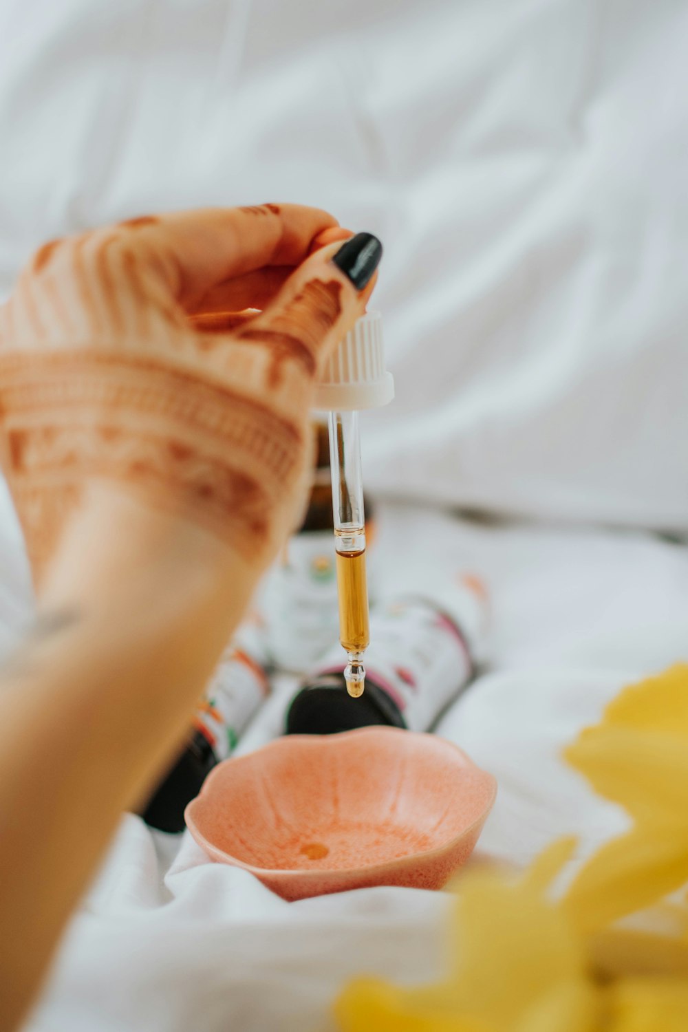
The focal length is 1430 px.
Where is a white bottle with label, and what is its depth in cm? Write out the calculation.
Pixel: (401, 664)
Opposite edges: (288, 732), (486, 606)
Size in the image = √((486 − 288)² + (732 − 606)²) = 235 px
Real size ≈ 6.7 cm
Depth = focal length × real size ÷ size in the image = 1430 × 6.7 ÷ 235 = 40.8 cm
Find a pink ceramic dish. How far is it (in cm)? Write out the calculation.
Pixel: (343, 810)
Opposite edges: (186, 819), (492, 801)
Size in the image = √((492 − 186)² + (819 − 801)²) = 307 px
Real size ≈ 7.6 cm
Depth = focal length × real size ÷ size in the image = 1430 × 7.6 ÷ 307 = 35.4 cm
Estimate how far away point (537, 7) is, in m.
0.51
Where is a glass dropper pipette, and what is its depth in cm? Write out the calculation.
Pixel: (342, 404)
Opposite edges: (349, 693), (367, 312)
Size in the image = √((367 − 349)² + (693 − 312)²) = 381 px
Real size ≈ 8.8 cm
Depth = focal length × real size ÷ size in the image = 1430 × 8.8 ÷ 381 = 33.0 cm
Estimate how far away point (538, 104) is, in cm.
51.2
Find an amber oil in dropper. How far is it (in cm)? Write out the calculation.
Pixel: (353, 604)
Opposite edges: (351, 528), (357, 697)
Size in the image = √((357 − 351)² + (697 − 528)²) = 169 px
Real size ≈ 4.0 cm
Depth = focal length × real size ÷ size in the image = 1430 × 4.0 ÷ 169 = 33.8 cm
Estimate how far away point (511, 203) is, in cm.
51.8
